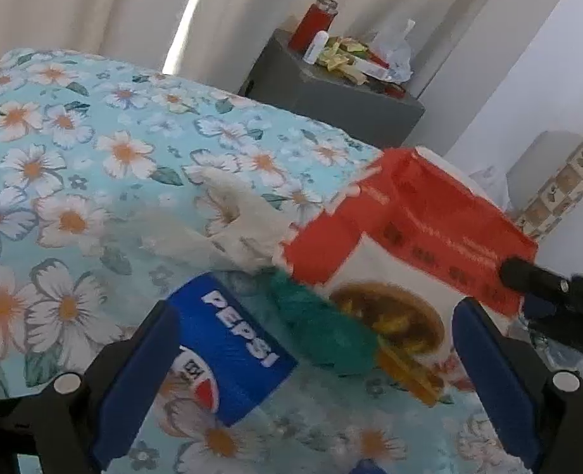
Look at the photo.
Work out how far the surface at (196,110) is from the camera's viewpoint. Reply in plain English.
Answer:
From the lens, the surface at (196,110) is about 0.446 meters away.
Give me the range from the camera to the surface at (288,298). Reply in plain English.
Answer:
The surface at (288,298) lies at roughly 0.285 meters from the camera.
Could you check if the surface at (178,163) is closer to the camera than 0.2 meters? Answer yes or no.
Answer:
No
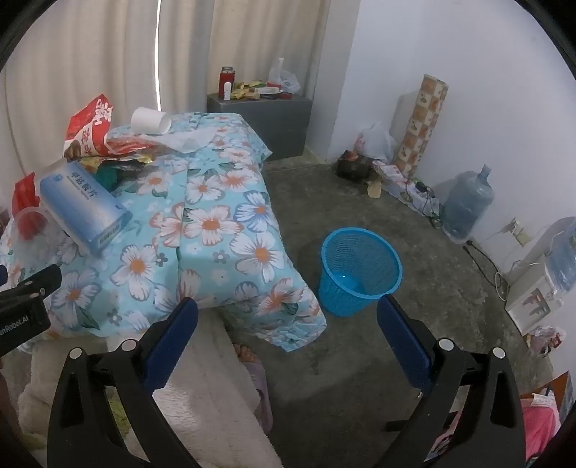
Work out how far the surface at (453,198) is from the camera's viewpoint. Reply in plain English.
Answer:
From the lens, the surface at (453,198) is about 1.016 meters away.
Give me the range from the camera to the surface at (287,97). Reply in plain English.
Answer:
The surface at (287,97) lies at roughly 1.092 meters from the camera.
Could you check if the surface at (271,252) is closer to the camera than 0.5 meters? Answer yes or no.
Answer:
Yes
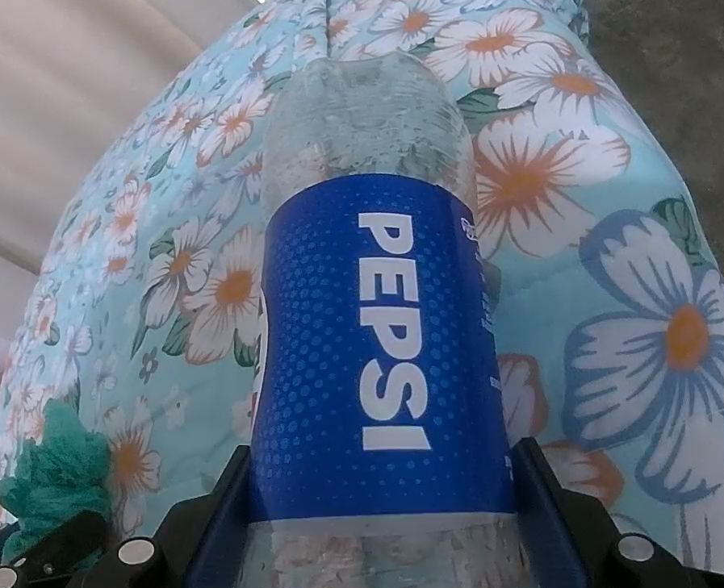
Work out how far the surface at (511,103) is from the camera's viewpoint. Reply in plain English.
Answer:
From the lens, the surface at (511,103) is about 0.177 meters away.
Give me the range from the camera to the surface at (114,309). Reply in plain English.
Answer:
The surface at (114,309) lies at roughly 0.299 meters from the camera.
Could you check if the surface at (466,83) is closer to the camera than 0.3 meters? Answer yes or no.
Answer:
Yes
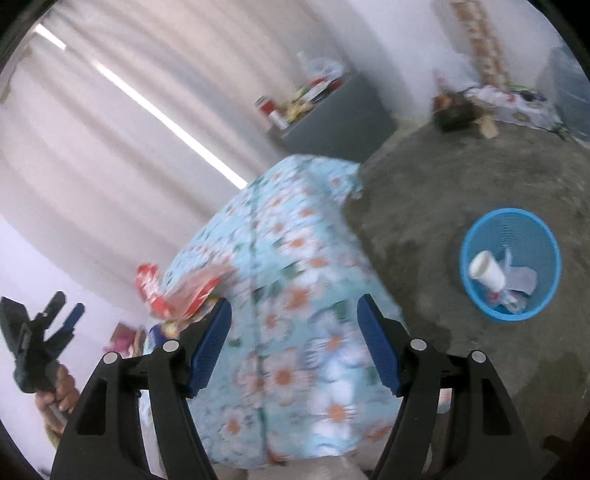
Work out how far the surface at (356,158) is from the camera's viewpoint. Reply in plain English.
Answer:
From the lens, the surface at (356,158) is about 1.106 meters away.
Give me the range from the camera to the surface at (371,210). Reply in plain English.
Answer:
The surface at (371,210) lies at roughly 0.932 meters from the camera.
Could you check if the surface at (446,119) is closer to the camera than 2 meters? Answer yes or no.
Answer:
Yes
